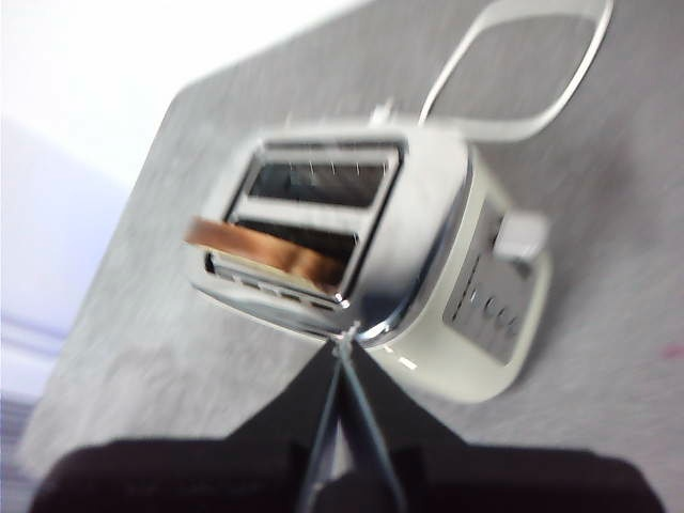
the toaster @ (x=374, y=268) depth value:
28 centimetres
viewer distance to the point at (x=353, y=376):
11 centimetres
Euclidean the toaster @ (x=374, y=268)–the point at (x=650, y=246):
23 centimetres
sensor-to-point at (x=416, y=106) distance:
59 centimetres
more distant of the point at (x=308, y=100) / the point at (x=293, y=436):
the point at (x=308, y=100)
